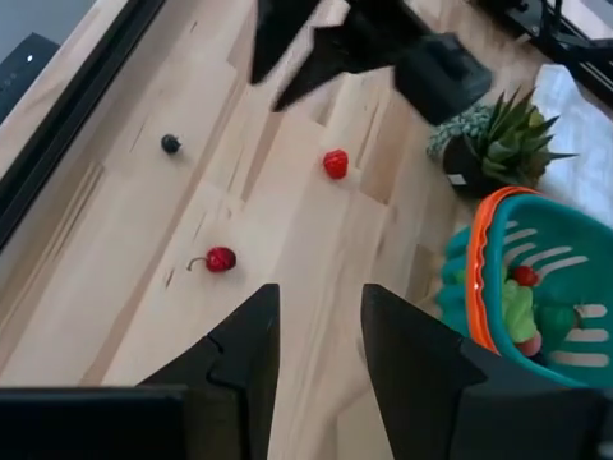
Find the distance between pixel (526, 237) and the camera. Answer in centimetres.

43.6 cm.

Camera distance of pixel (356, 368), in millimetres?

361 mm.

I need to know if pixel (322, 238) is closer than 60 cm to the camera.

Yes.

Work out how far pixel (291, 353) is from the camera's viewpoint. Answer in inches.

13.3 in.

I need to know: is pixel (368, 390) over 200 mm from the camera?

Yes.

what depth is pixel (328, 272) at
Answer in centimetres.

37.3 cm.

